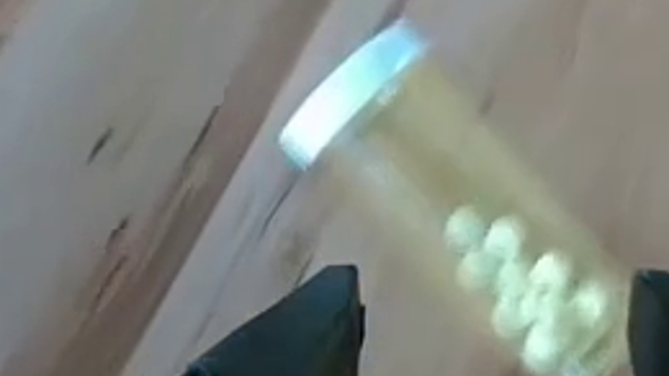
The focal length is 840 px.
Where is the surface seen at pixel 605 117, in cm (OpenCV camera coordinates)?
(5.2, -1.4, 15.5)

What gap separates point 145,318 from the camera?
5.50 inches

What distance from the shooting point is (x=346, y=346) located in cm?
9.2

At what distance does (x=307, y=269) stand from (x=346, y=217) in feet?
0.036

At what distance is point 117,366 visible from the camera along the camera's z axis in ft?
0.452

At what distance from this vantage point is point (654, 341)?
0.304 feet

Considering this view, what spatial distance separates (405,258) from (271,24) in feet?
0.160

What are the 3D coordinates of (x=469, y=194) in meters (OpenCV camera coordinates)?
(0.024, 0.001, 0.143)

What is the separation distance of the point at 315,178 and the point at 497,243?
34mm

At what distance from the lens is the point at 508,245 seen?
0.462 ft

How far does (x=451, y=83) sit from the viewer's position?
0.503ft

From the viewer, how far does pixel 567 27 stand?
0.158 m

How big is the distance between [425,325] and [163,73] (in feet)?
0.207

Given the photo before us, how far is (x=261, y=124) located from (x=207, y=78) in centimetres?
1.2

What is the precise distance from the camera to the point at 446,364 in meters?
0.142

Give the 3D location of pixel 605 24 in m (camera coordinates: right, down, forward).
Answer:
(0.054, -0.032, 0.159)

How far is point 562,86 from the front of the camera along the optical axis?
15.6cm
